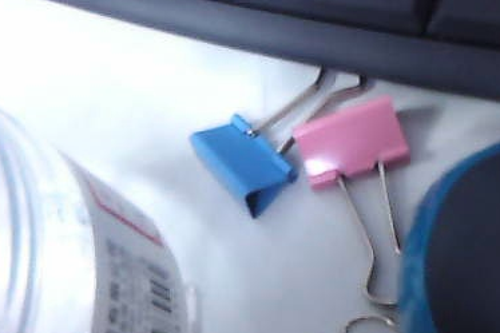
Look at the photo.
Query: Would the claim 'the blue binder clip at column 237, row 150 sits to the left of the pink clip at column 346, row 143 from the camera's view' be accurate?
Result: yes
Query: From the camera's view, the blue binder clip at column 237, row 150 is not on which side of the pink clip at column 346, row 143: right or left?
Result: right
